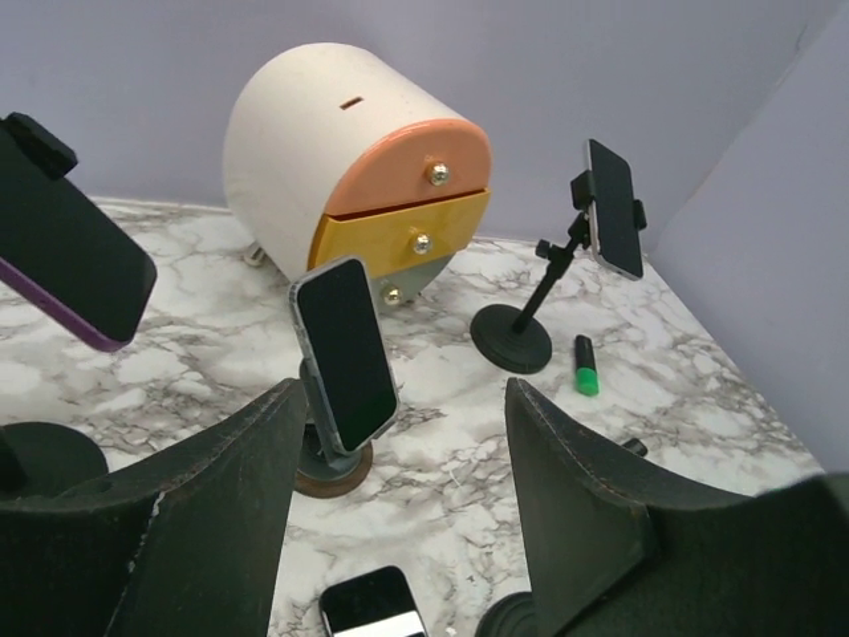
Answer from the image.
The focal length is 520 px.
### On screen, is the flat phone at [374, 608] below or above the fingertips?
below

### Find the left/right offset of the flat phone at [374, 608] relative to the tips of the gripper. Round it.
0.03 m to the left

